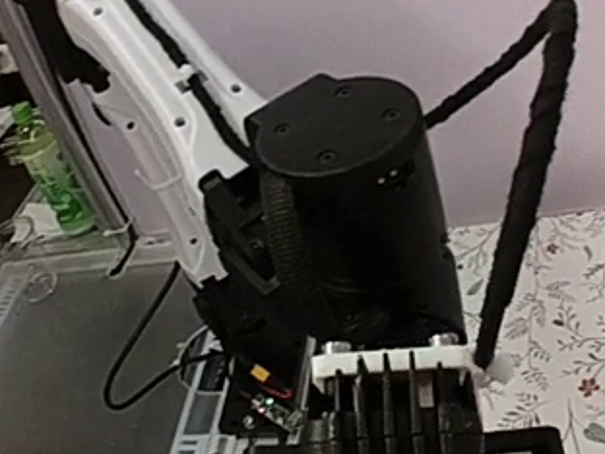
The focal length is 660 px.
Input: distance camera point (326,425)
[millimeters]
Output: roughly 130 millimeters
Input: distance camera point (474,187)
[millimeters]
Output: roughly 752 millimeters
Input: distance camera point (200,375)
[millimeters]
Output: roughly 677 millimeters
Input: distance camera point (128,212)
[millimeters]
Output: roughly 865 millimeters
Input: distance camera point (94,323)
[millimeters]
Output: roughly 790 millimeters
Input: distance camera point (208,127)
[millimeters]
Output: roughly 319 millimeters
